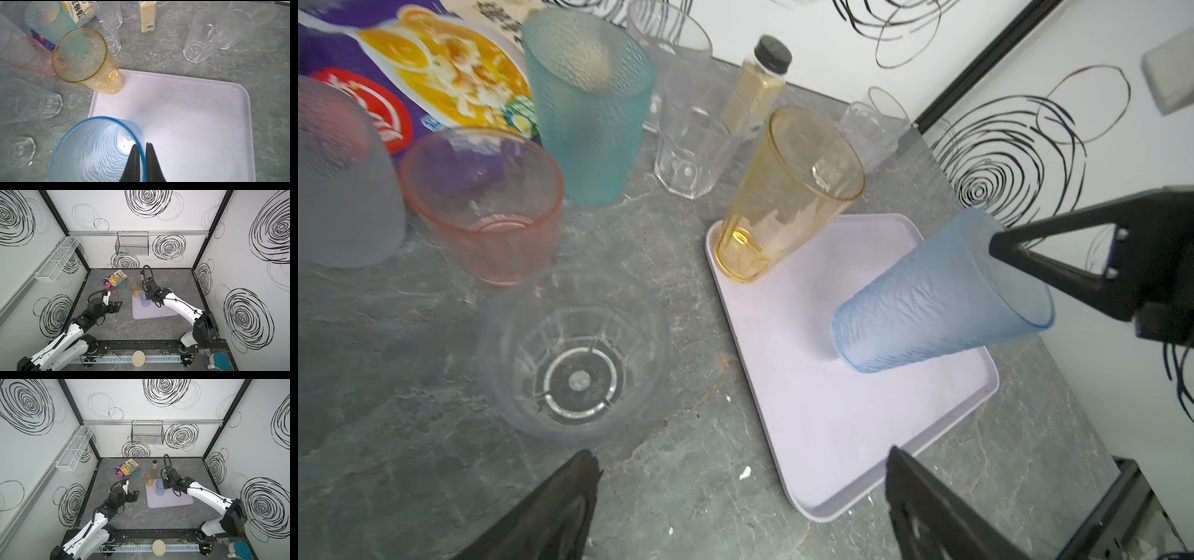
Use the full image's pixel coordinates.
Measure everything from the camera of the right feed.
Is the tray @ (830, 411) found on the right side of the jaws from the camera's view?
Yes.
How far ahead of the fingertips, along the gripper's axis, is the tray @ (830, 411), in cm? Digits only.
16
